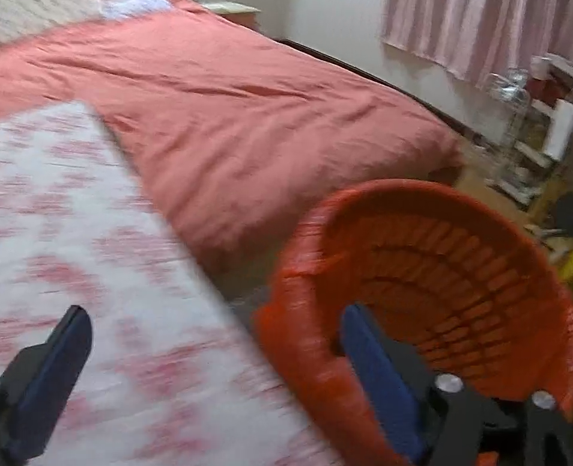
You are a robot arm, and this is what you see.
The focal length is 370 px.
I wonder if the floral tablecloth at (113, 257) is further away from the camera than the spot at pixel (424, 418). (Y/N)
Y
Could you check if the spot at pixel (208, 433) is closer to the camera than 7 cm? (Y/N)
N
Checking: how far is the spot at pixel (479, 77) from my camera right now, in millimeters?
1908 mm
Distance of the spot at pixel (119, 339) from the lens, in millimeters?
178 mm
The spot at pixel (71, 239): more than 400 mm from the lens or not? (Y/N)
N
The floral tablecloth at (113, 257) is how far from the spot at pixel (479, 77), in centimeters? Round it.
235 cm
